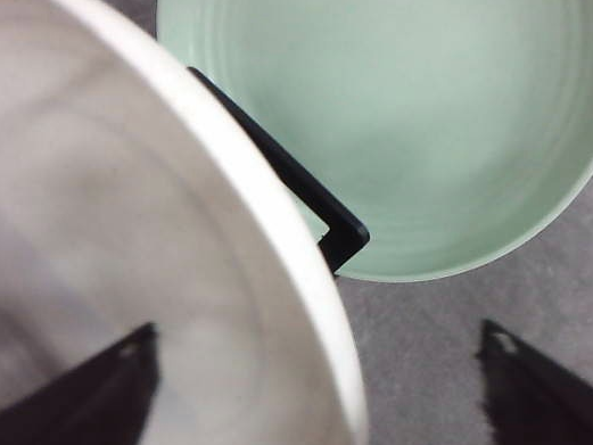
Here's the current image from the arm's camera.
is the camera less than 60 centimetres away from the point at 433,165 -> yes
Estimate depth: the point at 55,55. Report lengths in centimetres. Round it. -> 12 centimetres
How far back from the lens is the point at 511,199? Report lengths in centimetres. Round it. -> 22 centimetres
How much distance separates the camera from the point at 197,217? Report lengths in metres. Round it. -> 0.13 metres
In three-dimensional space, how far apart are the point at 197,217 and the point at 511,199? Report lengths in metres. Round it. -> 0.15 metres
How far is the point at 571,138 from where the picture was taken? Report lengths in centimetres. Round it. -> 20 centimetres
